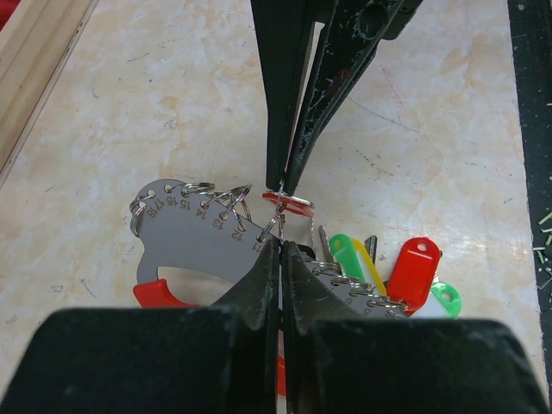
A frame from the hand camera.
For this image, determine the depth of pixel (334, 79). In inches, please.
The camera is 4.2 inches from pixel (334, 79).
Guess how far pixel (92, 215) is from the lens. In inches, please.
The depth is 10.4 inches.
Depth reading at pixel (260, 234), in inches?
It's 6.0 inches away.
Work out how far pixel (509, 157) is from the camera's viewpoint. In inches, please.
Estimated at 8.7 inches.
